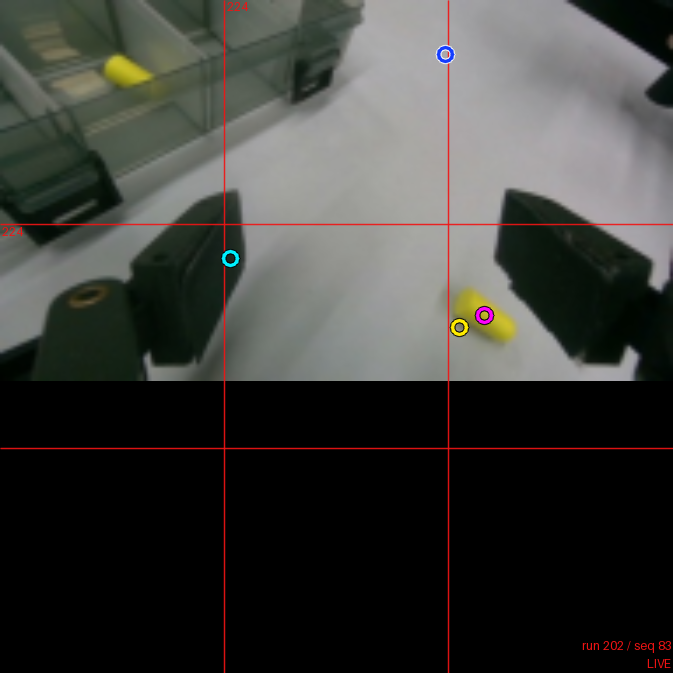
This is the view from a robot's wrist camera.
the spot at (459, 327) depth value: 141 mm
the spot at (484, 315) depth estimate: 134 mm
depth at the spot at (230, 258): 82 mm
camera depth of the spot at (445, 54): 260 mm
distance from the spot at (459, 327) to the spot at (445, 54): 201 mm
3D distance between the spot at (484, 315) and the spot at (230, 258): 104 mm
